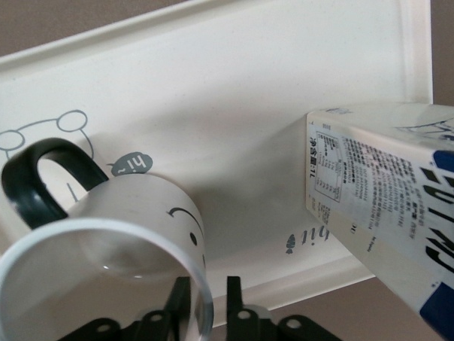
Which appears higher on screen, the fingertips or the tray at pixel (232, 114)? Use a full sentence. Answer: In the frame, the tray at pixel (232, 114) appears higher than the fingertips.
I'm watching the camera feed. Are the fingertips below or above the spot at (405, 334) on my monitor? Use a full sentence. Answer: In the photo, the fingertips are above the spot at (405, 334).
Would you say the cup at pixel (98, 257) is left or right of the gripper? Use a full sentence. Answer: The cup at pixel (98, 257) is positioned to the gripper's left.
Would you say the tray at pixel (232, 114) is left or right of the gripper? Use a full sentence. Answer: The tray at pixel (232, 114) is positioned to the gripper's right.
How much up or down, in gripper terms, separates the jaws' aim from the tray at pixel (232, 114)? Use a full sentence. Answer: In tool coordinates, the vertical delta from the gripper's pointing axis to the tray at pixel (232, 114) is 10.5 cm up.
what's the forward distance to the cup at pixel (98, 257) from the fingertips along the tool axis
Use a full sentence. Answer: The approach depth from the fingertips to the cup at pixel (98, 257) is about 3.8 cm.
